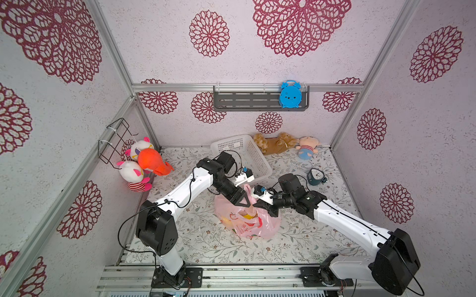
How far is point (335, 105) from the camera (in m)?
1.052
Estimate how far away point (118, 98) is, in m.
0.872
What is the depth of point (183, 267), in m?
0.670
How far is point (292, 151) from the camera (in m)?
1.214
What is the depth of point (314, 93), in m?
0.992
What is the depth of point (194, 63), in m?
0.871
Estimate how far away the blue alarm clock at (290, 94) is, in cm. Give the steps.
Physical size: about 10.9 cm
Endpoints: (279, 94), (301, 94)
Size in the image = 301 - 279 = 22 px
Focal length: about 180 px
Distance from the camera = focal length * physical size / size in the image = 180 * 10.9 / 22 = 89.2 cm
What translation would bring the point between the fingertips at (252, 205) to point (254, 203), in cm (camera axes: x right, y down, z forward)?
0.7, -1.1, -2.1
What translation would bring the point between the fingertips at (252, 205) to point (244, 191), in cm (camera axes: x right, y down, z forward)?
-3.8, -6.8, -7.5
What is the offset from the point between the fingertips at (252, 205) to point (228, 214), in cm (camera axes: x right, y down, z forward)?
-10.0, 4.5, 1.2
